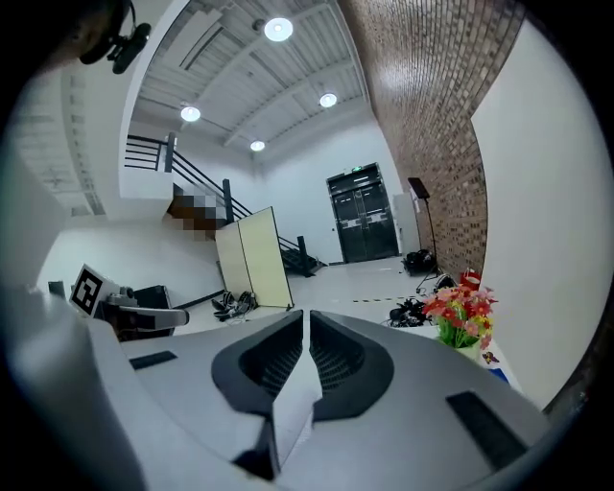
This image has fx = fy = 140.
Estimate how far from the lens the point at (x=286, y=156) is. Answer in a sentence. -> Its depth is about 5.80 m.
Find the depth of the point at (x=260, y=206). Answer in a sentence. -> It's about 6.16 m away.
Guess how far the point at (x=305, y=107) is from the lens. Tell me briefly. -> About 4.38 m.
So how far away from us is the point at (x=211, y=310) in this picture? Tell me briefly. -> 2.82 m or so.
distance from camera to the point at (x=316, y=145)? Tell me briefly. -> Close to 5.19 m.
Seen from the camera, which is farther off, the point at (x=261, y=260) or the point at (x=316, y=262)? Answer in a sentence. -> That would be the point at (x=316, y=262).
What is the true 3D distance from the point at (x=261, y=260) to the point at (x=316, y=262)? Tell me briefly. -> approx 3.14 m
